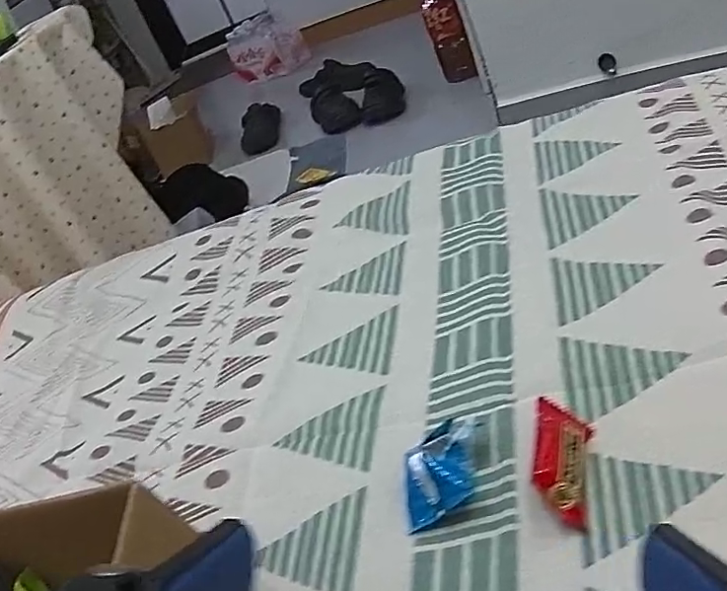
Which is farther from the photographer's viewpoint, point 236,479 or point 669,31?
point 669,31

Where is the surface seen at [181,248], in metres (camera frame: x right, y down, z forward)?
(-0.185, -0.049, 0.734)

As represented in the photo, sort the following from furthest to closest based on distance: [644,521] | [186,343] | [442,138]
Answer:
1. [442,138]
2. [186,343]
3. [644,521]

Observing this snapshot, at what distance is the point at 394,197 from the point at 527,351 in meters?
0.248

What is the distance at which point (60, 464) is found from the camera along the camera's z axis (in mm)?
531

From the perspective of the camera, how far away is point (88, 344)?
2.216ft

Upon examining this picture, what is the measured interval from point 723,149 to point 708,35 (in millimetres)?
1146

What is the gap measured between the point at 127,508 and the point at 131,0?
11.107 feet

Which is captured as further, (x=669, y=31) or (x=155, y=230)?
(x=669, y=31)

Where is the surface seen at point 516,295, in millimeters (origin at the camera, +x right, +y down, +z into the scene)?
(97, -1, 465)

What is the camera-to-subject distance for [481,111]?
1740mm

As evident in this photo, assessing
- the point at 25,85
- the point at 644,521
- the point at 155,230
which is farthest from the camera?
the point at 155,230

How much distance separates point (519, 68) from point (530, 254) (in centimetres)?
119.6

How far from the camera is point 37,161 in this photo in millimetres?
913

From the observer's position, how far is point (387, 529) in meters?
0.361

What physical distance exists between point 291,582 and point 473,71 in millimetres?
1751

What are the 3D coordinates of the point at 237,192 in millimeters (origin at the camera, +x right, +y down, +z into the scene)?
(-315, -256, 1805)

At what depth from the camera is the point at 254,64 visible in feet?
8.455

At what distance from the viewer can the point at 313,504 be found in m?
0.394

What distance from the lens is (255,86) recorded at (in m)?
2.569

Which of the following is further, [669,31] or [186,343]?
[669,31]

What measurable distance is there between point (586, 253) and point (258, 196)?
1460 millimetres

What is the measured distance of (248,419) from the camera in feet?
1.555
